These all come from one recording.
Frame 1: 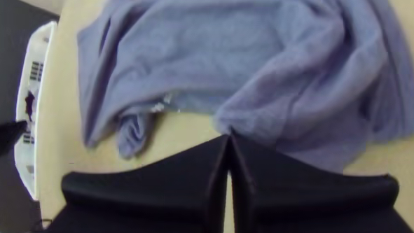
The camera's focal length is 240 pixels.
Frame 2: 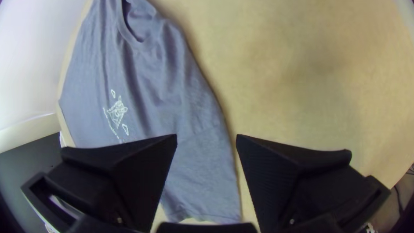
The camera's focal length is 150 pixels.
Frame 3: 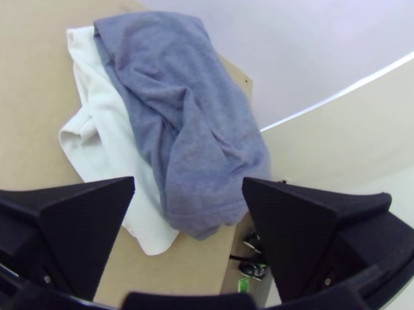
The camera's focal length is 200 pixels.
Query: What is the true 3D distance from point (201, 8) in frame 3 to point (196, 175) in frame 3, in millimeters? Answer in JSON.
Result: {"answer_mm": 414}
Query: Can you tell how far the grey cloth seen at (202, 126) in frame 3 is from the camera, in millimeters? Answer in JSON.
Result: {"answer_mm": 209}
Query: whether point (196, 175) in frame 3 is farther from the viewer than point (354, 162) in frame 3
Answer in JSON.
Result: {"answer": false}
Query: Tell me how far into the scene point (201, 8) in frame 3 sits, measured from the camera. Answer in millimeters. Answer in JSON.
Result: {"answer_mm": 380}
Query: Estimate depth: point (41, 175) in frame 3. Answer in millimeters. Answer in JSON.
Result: {"answer_mm": 158}
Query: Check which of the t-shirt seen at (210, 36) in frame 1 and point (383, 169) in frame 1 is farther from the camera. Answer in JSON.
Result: {"answer": "t-shirt seen at (210, 36) in frame 1"}
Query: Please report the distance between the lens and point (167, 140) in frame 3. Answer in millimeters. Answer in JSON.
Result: {"answer_mm": 212}
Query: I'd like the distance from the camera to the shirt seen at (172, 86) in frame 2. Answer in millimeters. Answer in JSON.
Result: {"answer_mm": 181}
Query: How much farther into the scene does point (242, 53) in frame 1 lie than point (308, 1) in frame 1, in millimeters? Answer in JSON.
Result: {"answer_mm": 46}
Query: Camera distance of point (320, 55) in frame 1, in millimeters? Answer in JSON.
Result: {"answer_mm": 160}
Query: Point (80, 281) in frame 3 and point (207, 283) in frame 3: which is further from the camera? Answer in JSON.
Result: {"answer": "point (207, 283) in frame 3"}
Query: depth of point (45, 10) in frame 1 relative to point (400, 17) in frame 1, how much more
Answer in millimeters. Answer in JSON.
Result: {"answer_mm": 1084}
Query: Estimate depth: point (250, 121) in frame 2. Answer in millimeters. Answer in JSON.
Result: {"answer_mm": 158}
